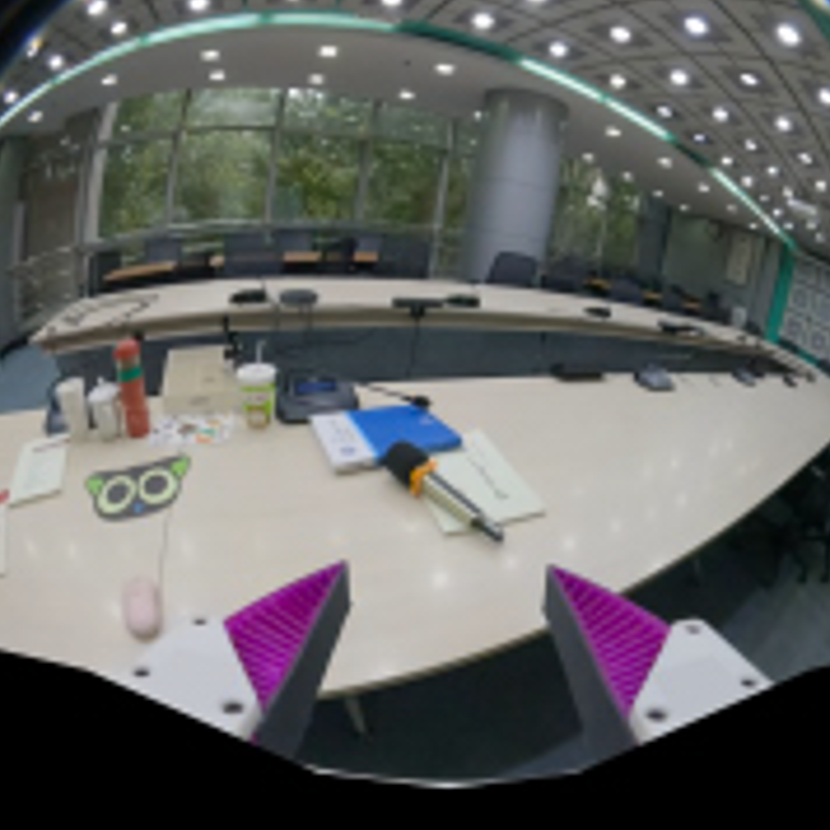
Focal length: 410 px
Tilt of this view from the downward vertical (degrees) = 62
